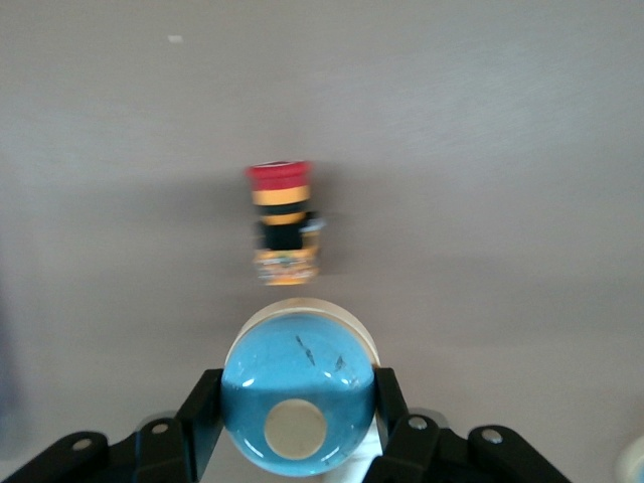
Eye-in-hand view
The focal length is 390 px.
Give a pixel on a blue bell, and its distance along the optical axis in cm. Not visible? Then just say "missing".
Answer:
(299, 387), 12.4 cm
